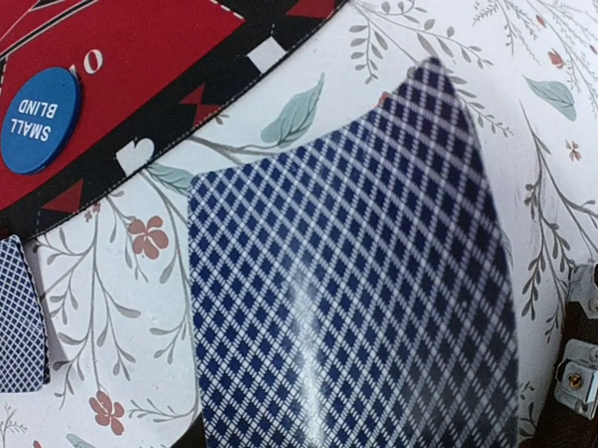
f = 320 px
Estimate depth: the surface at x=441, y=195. ~3.9 inches
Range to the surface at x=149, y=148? ~3.9 inches
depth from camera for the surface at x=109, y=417 ~3.6 inches
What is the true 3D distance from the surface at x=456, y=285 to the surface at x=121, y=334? ~4.6 inches
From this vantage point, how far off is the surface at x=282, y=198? ~3.9 inches
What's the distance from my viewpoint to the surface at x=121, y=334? ~3.8 inches
